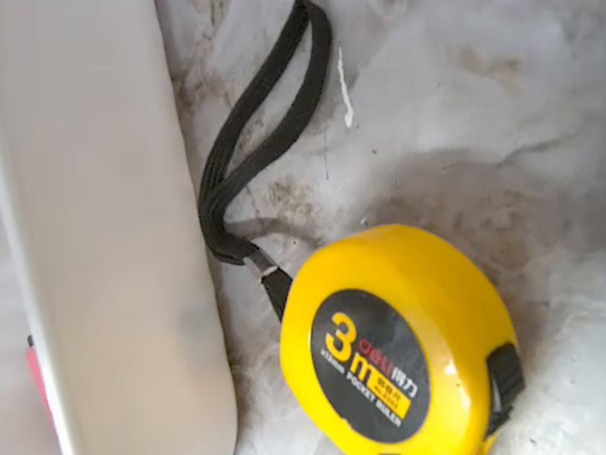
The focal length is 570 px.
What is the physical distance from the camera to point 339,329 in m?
0.129

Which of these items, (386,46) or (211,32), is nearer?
(386,46)

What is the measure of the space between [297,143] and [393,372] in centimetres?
7.2

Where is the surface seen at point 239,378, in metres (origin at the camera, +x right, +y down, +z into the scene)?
(-0.022, 0.050, 0.201)

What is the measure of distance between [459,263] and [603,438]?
0.156 ft

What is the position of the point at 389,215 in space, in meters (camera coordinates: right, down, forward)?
(0.023, -0.002, 0.148)

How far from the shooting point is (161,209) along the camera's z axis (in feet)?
0.580

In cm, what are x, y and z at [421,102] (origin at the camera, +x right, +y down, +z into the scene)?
(2.8, -2.7, 13.8)

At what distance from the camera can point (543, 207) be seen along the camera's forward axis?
4.73 inches

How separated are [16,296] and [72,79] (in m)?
0.165

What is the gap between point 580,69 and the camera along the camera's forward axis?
11.2 centimetres

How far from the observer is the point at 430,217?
0.458 feet

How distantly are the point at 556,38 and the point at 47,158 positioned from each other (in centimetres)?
11.9

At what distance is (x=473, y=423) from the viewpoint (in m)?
0.109

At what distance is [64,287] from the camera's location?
0.146 meters

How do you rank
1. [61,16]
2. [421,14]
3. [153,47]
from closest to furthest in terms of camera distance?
1. [421,14]
2. [61,16]
3. [153,47]

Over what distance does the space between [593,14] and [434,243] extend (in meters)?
0.050

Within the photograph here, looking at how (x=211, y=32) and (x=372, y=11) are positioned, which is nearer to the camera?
(x=372, y=11)

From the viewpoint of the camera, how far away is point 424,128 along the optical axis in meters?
0.138

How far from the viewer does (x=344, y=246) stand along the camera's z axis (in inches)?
5.01

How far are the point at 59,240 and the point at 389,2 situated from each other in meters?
0.096

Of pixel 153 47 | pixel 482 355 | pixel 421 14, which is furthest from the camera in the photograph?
pixel 153 47

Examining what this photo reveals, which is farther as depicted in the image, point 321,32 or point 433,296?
point 321,32
